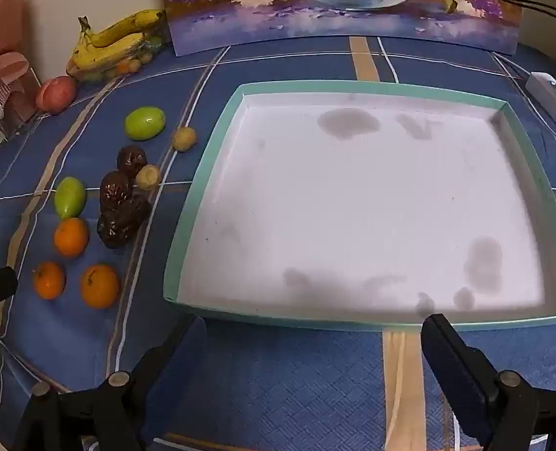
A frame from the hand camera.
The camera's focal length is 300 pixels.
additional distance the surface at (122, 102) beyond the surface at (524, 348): 0.244 m
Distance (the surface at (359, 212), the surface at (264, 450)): 0.180 m
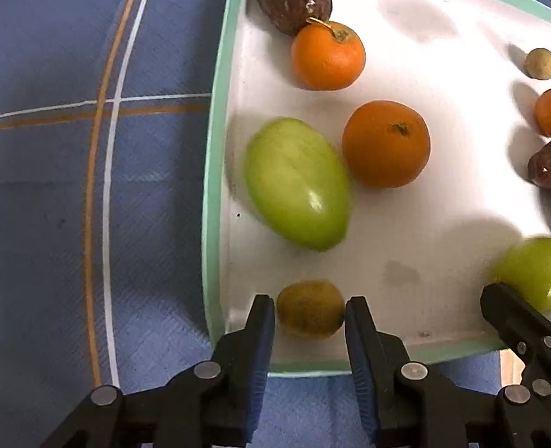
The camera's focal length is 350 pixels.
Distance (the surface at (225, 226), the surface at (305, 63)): 0.080 m
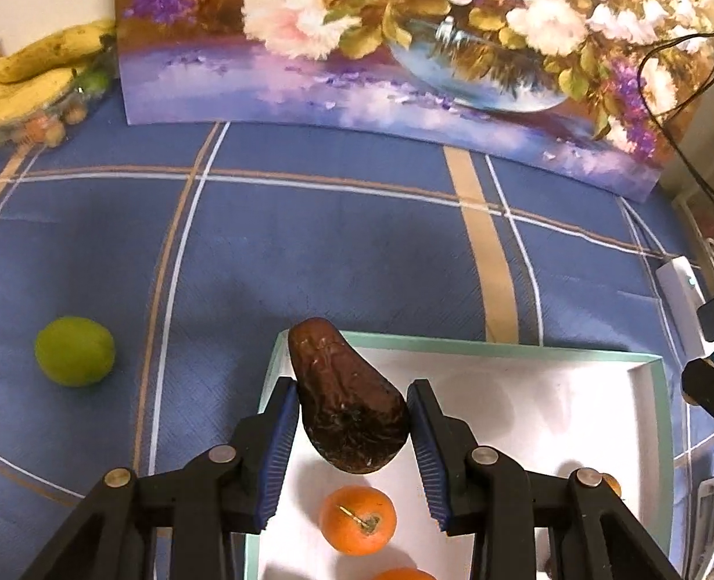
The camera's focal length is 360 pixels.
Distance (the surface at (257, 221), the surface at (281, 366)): 0.103 m
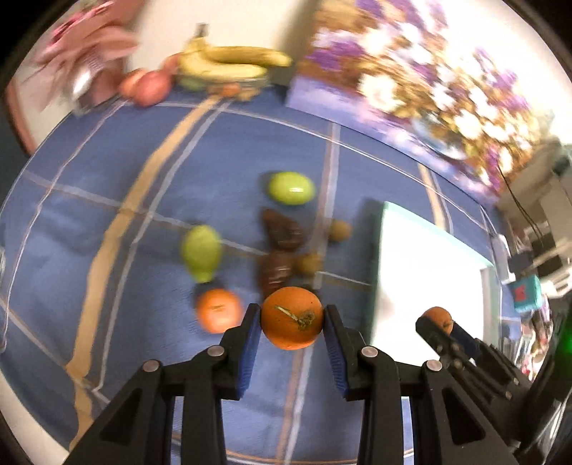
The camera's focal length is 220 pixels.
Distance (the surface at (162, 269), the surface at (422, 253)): 0.330 m
